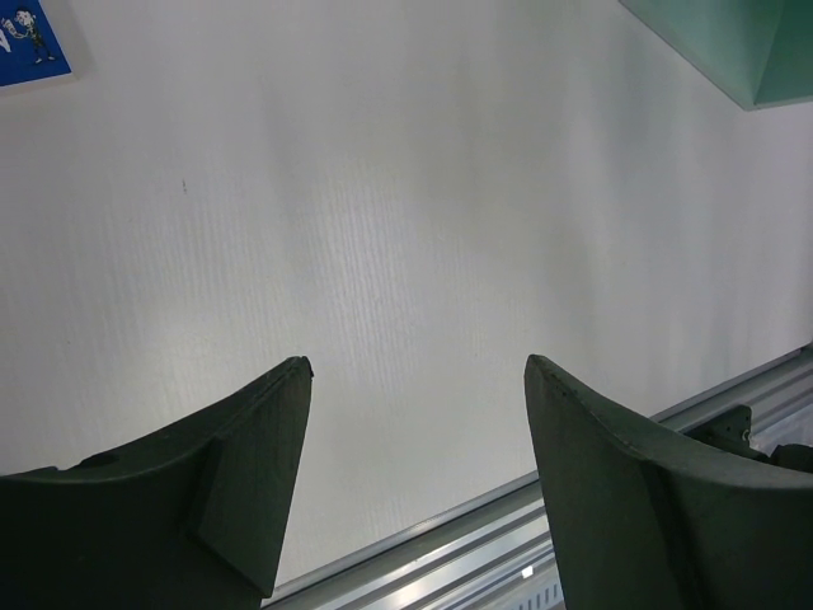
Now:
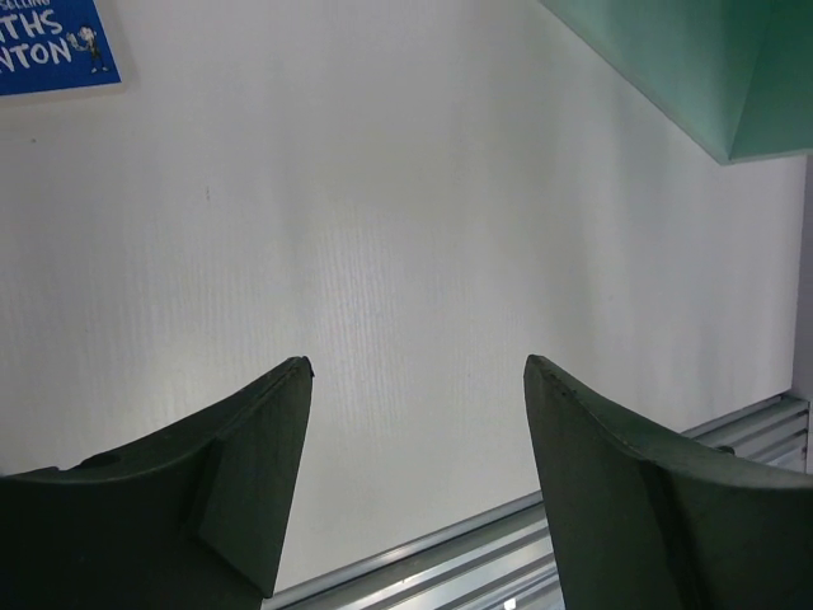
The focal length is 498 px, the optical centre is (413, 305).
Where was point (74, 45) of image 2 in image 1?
[12, 32]
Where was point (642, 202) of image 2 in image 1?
[657, 159]
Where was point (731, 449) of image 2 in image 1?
[747, 409]
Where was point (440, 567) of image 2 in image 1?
[452, 543]
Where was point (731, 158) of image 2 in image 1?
[756, 103]
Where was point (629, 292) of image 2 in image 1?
[643, 257]
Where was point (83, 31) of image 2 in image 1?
[20, 15]
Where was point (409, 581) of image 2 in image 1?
[422, 559]
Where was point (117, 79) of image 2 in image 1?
[66, 69]
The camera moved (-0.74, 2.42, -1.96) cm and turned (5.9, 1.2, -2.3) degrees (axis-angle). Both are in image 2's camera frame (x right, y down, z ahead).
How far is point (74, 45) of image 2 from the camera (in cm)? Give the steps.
In image 1: (12, 32)
Lens distortion: small
Without the rotation = (12, 32) rotated by (-5.9, -1.2, 2.3) degrees = (26, 76)
Shift in x = 26 − 74 = -48 px
Pixels from centre = 26 − 413 = -387 px
Depth = (focal length × move right − pixels from centre × move ahead) ÷ shift = (498 × (-0.74) − (-387) × (-1.96)) ÷ (-48) = (-368.52 − 758.52) ÷ (-48) = -1127.04 ÷ (-48) = 23.5 cm
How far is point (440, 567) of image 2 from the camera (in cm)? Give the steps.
In image 1: (452, 543)
Lens distortion: small
Without the rotation = (452, 543) rotated by (-5.9, -1.2, 2.3) degrees = (432, 610)
Shift in y = 610 − 567 = 43 px
Pixels from centre = 610 − 305 = 305 px
Depth = (focal length × move down − pixels from centre × move ahead) ÷ shift = (498 × 2.42 − 305 × (-1.96)) ÷ 43 = (1205.16 − (-597.8)) ÷ 43 = 1802.96 ÷ 43 = 41.9 cm
